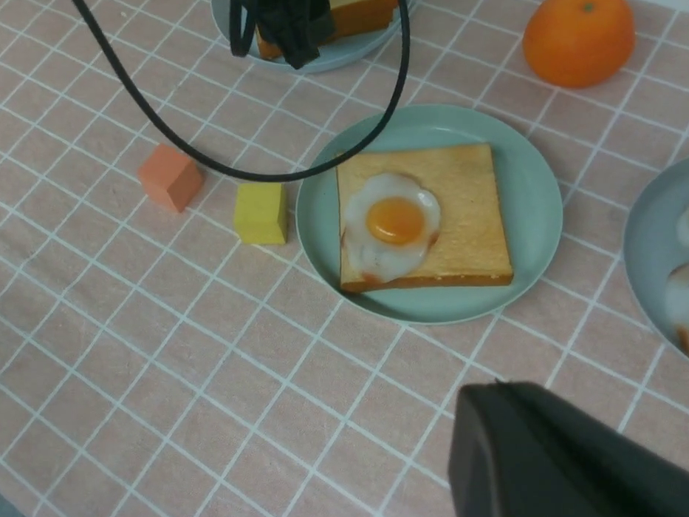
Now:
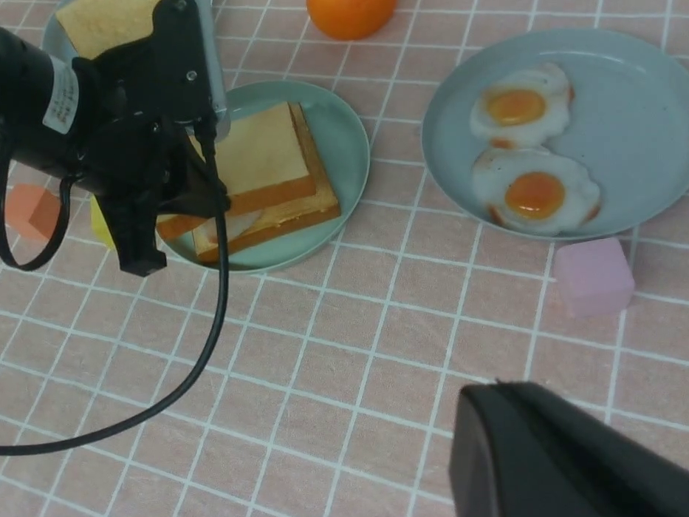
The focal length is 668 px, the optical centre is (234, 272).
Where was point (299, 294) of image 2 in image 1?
[441, 358]
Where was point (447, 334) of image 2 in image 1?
hidden
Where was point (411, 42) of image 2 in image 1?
[627, 110]
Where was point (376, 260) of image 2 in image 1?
[537, 348]
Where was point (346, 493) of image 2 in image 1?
out of view
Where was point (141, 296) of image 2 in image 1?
[266, 305]
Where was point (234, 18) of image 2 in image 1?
[430, 19]
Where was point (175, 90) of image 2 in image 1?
moved
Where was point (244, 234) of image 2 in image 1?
[400, 277]
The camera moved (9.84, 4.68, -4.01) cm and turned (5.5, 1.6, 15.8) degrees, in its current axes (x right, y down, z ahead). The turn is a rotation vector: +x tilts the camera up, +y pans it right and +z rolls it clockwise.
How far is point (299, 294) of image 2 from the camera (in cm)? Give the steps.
Same point in image 1: (441, 358)
Lens distortion: small
With the camera's turn undone = (441, 358) rotated by (-5.5, -1.6, -15.8) degrees = (448, 365)
Shift in x = 448 − 299 = 149 px
Pixels from centre = 448 − 234 = 214 px
Depth = (focal length × move right − pixels from centre × move ahead) ÷ shift = (668 × 9.84 − 214 × (-4.01)) ÷ 149 = (6573.12 − (-858.14)) ÷ 149 = 7431.26 ÷ 149 = 49.9 cm
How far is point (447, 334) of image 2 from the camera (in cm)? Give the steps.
Same point in image 1: hidden, so can't triangulate
Estimated depth ≈ 45.2 cm
